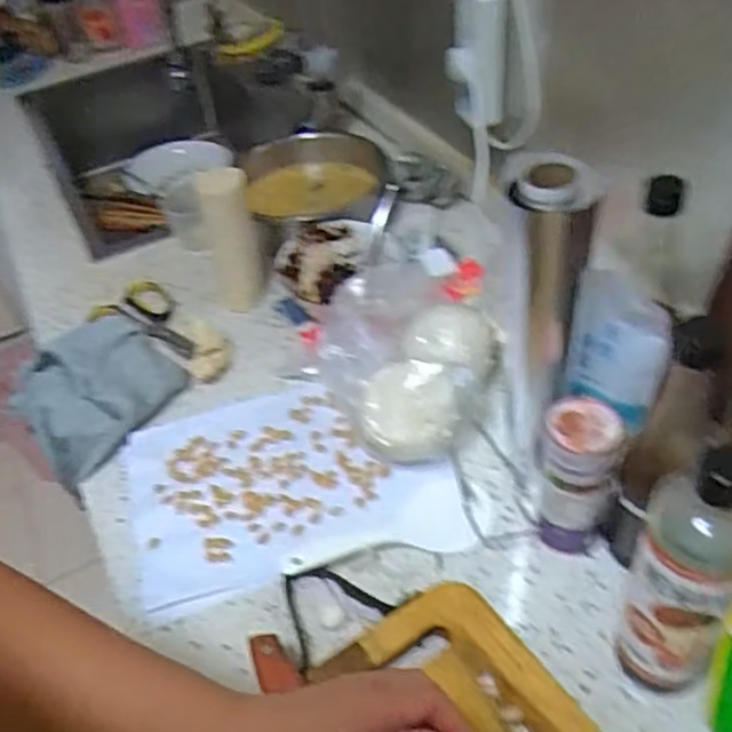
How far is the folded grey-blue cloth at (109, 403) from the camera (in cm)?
80.0
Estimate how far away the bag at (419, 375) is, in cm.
72.0
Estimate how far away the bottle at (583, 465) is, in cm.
58.4
